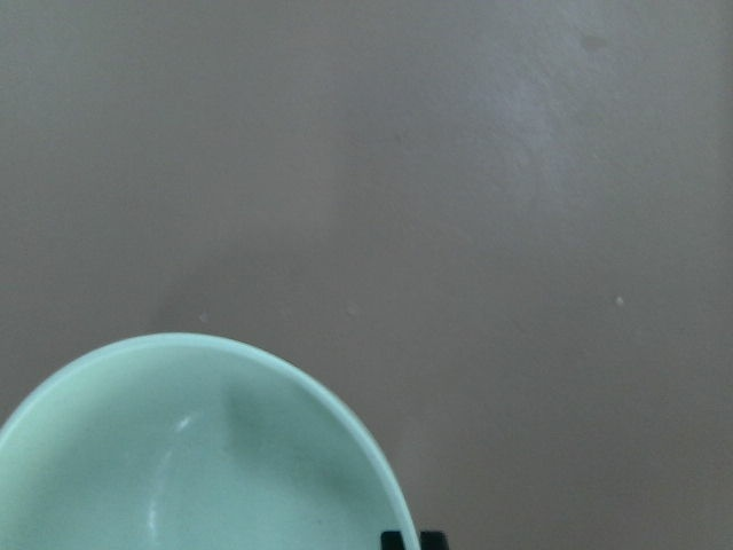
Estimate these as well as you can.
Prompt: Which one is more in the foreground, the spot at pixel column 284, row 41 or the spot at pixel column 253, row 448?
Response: the spot at pixel column 253, row 448

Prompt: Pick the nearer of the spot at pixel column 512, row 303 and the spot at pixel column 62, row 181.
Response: the spot at pixel column 512, row 303

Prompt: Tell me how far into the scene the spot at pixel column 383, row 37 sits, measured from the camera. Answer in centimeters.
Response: approx. 29.4 centimetres

